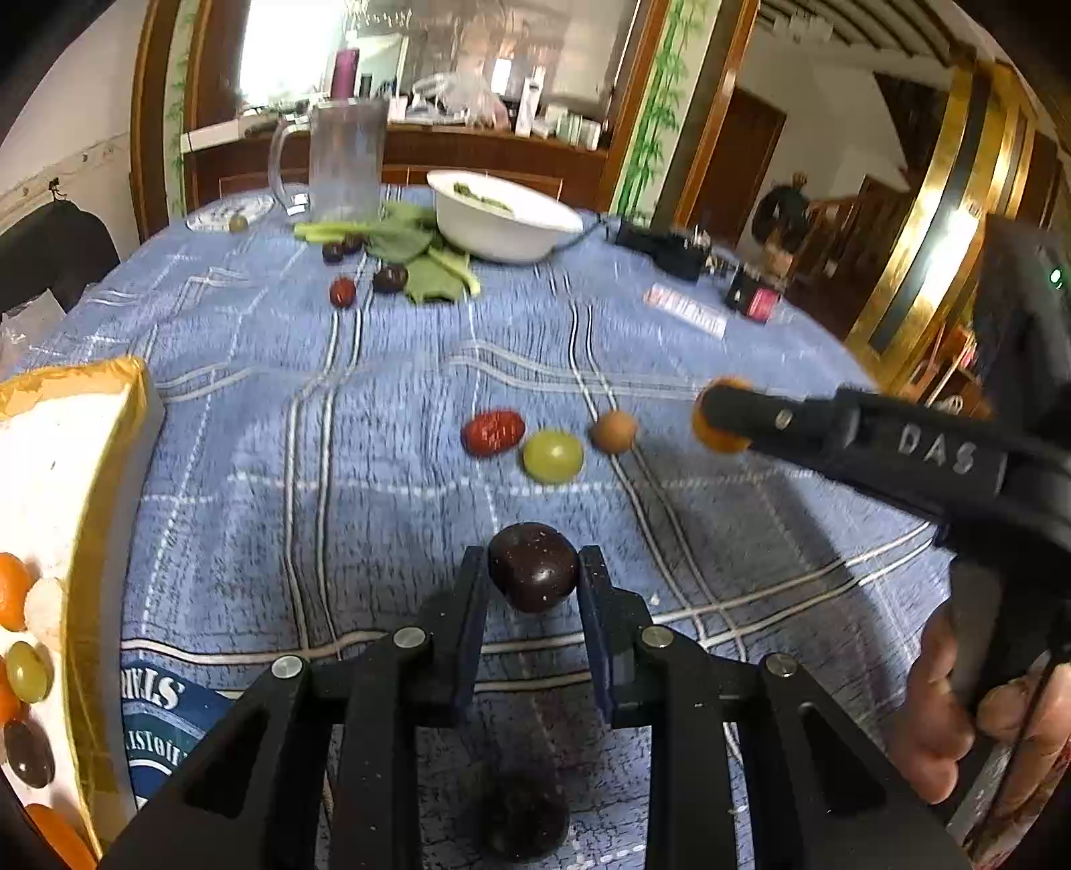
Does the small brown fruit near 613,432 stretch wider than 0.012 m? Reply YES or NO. YES
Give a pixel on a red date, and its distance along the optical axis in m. 342,292, 0.24 m
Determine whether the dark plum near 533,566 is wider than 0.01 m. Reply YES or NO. YES
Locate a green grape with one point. 553,457
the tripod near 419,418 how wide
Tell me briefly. I can't answer that: there isn't a tripod in the photo.
